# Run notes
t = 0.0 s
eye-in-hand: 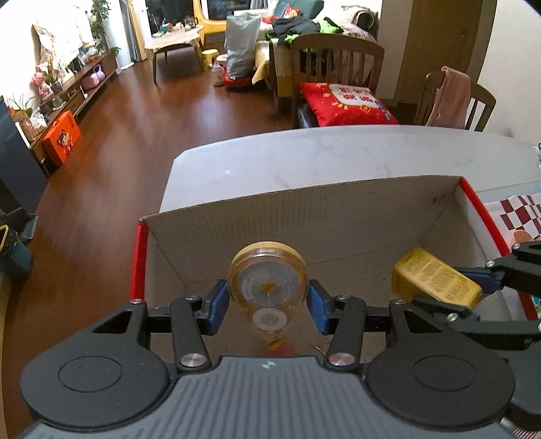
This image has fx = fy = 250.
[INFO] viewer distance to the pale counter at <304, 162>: 35 cm.
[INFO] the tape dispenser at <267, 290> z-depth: 15 cm.
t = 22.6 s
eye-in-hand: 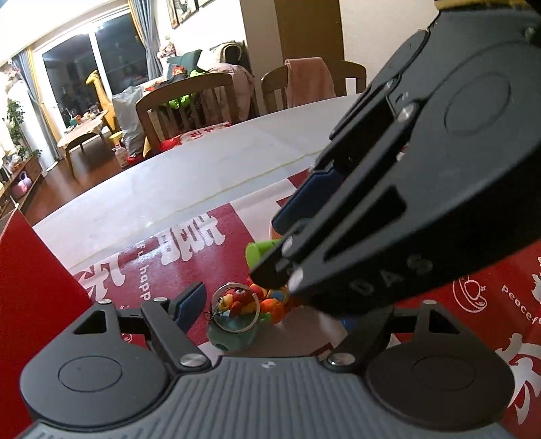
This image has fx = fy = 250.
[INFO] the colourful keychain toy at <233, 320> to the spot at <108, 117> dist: 429 cm.
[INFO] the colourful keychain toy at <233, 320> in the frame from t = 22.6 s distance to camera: 13 cm.
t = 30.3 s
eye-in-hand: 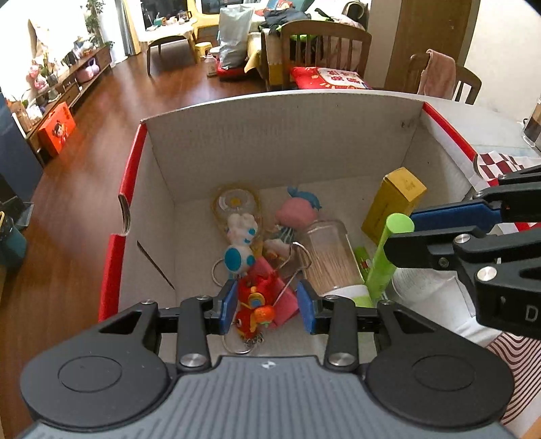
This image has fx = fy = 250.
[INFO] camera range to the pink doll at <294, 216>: 22 cm.
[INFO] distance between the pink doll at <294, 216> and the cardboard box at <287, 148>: 7 cm.
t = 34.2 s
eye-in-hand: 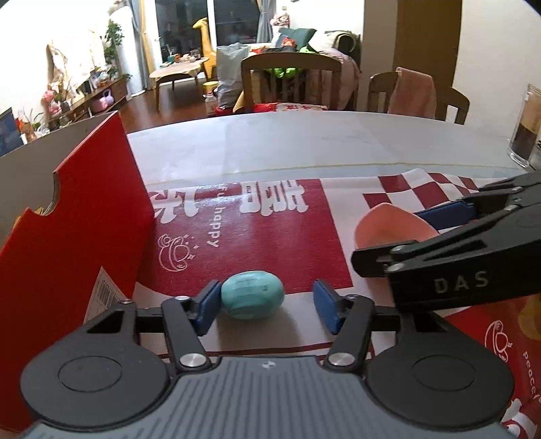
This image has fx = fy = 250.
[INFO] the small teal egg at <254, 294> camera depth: 14 cm.
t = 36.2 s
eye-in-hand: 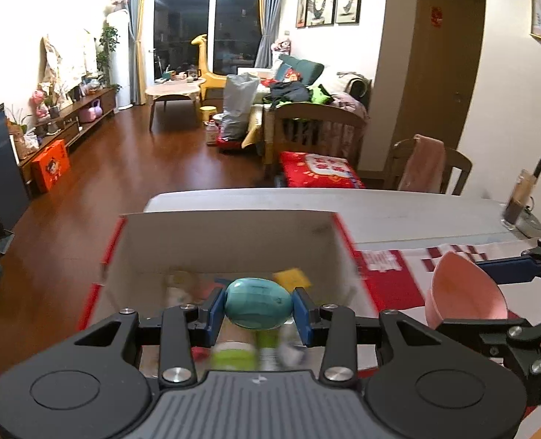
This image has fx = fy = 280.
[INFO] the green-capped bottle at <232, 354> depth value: 25 cm.
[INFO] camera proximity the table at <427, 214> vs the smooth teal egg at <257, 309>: The smooth teal egg.
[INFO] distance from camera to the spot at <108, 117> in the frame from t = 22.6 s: 315 cm.
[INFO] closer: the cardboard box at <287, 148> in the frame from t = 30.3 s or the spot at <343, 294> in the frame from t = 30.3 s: The spot at <343, 294> in the frame from t = 30.3 s.
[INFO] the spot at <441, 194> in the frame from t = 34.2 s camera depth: 22 cm.
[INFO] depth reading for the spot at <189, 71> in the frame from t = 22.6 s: 229 cm.
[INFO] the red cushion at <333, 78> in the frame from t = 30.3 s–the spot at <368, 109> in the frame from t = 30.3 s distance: 86 cm.
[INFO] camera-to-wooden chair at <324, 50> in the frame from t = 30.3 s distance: 137 cm.
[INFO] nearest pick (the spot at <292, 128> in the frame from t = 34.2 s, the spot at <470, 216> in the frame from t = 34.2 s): The spot at <470, 216> in the frame from t = 34.2 s.
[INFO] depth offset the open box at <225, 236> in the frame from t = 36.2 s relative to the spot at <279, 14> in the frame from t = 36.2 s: -332 cm.
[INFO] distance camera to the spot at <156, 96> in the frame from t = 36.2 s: 274 cm.
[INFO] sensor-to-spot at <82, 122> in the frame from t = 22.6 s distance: 275 cm.
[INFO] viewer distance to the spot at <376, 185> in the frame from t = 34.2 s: 25 cm.
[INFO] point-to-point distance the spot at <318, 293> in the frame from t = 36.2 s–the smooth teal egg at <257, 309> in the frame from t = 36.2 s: 26 cm.
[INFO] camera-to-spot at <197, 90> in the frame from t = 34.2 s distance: 319 cm.
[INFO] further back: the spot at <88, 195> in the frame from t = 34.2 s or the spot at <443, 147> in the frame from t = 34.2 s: The spot at <443, 147> in the frame from t = 34.2 s.
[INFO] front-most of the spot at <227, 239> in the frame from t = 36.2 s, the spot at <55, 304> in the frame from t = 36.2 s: The spot at <227, 239> in the frame from t = 36.2 s.
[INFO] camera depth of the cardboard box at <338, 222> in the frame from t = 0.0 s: 21 cm.
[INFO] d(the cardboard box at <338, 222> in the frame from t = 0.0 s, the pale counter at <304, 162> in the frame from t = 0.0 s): 17 cm.
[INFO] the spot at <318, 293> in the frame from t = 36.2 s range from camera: 38 cm.
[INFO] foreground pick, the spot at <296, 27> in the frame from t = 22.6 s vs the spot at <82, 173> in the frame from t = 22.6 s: The spot at <296, 27> in the frame from t = 22.6 s.
